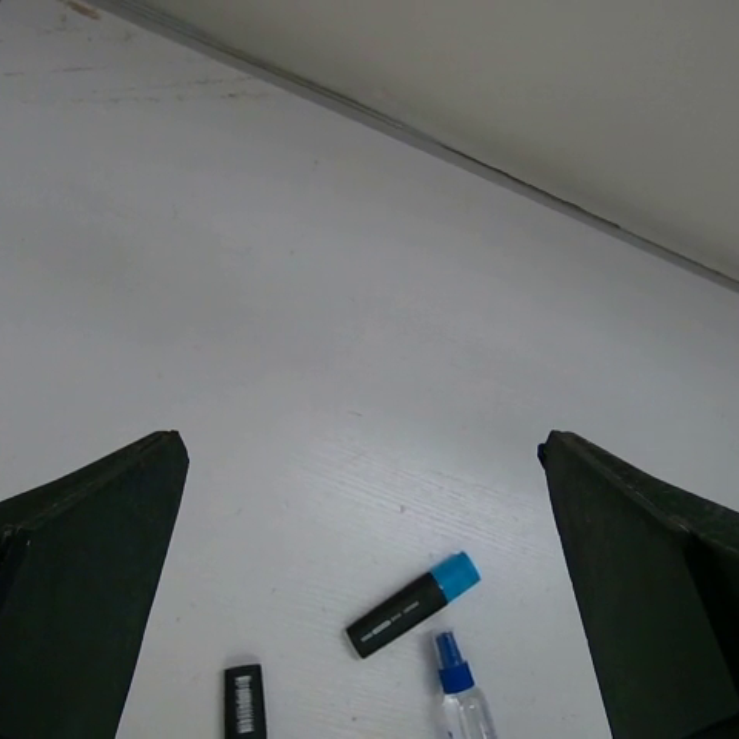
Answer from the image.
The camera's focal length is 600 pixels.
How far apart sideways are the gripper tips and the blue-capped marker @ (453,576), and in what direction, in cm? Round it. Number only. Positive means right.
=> +5
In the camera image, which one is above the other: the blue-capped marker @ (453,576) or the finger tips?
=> the finger tips
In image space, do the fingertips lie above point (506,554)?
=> yes
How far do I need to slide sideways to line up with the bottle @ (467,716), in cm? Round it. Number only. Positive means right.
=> +6
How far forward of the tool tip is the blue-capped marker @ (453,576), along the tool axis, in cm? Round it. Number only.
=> 8
